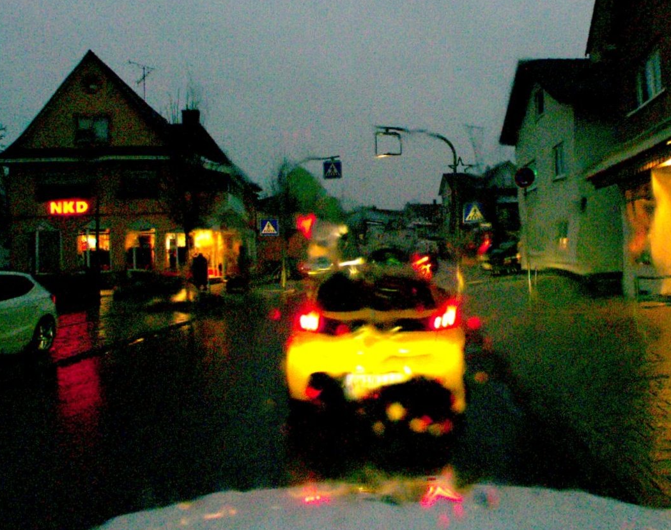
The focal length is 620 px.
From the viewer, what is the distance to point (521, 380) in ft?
23.1

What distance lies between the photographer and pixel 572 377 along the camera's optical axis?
684cm

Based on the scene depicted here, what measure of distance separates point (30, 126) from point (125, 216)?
6984 millimetres

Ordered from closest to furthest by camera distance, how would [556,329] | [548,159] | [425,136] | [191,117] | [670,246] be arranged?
[556,329] < [670,246] < [191,117] < [425,136] < [548,159]

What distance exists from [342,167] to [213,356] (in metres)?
20.1

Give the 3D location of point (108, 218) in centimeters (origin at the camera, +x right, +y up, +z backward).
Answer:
(-1242, 258, -3539)

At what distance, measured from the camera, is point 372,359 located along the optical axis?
543 centimetres

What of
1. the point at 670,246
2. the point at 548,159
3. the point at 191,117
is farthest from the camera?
the point at 548,159

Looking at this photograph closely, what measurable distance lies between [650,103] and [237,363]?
11.5m

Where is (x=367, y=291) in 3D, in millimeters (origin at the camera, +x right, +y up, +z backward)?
(320, -245, -5841)

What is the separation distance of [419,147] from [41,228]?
75.2 ft

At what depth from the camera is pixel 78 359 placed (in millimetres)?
10429

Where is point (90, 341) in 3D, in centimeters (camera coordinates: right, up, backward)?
(-460, -142, -1224)

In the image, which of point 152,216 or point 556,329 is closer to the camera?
point 556,329

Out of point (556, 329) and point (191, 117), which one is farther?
point (191, 117)

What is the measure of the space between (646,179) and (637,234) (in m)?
1.60

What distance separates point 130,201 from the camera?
35472 mm

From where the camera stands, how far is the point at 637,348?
811cm

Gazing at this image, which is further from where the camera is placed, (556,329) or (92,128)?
(92,128)

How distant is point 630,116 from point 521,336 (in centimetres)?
850

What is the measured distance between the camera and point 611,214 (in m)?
20.4

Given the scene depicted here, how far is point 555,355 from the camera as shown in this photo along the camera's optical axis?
8.33 metres

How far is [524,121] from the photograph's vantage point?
2723cm
